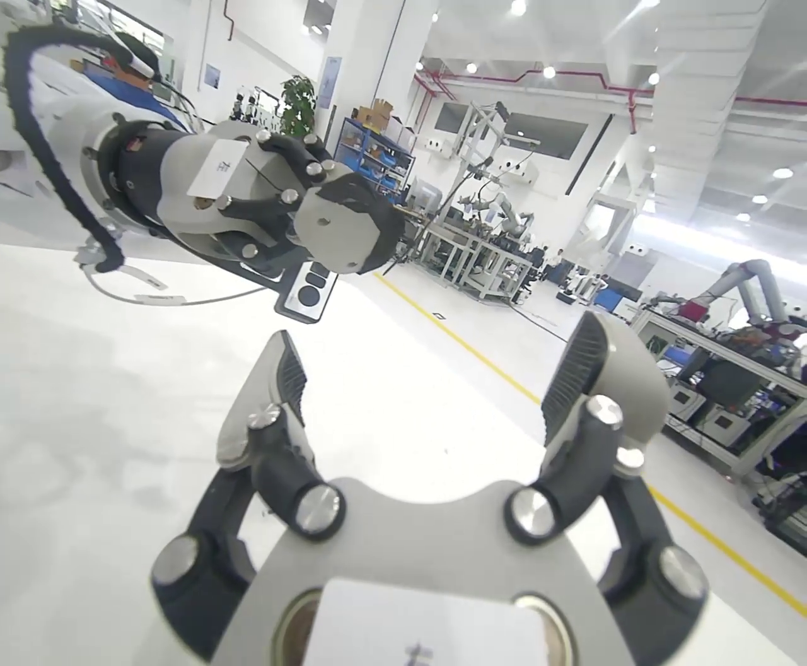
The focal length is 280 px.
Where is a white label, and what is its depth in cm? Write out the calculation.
Position in the image: (430, 624)
Endpoints: (313, 622), (544, 622)
Span in pixels = 544 - 313 = 231 px
True span ≈ 3.6 cm
Distance = focal length · true span / span in pixels = 280 · 3.6 / 231 = 4.4 cm
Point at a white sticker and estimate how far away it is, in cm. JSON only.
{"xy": [218, 166], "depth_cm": 14.9}
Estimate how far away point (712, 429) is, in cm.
238.2
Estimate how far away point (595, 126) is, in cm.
554.6
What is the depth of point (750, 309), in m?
2.658
